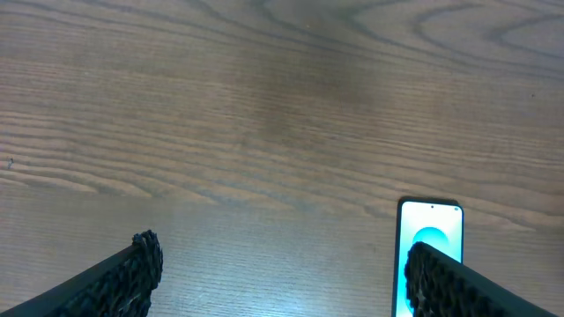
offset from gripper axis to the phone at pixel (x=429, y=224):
Right 16.6 cm, then down 13.8 cm.
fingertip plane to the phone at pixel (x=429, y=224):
18.8 cm.
